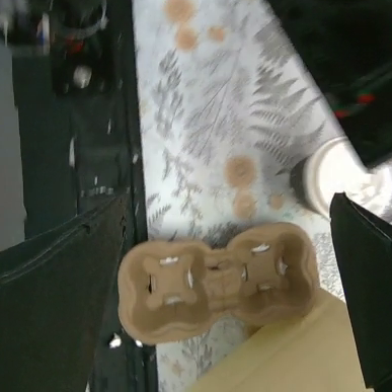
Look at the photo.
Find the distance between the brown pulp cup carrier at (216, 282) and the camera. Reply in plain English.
Relative to the camera, the brown pulp cup carrier at (216, 282) sits at a depth of 42.2 centimetres.

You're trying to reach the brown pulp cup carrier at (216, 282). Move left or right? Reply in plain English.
The brown pulp cup carrier at (216, 282) is positioned to the gripper's left.

